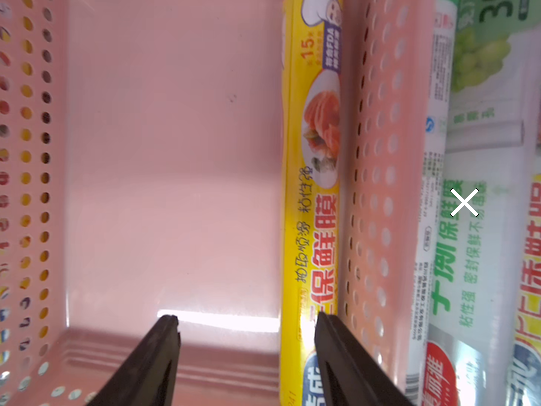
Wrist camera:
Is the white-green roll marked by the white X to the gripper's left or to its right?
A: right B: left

A: right

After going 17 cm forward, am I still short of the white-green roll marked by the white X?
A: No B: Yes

A: No

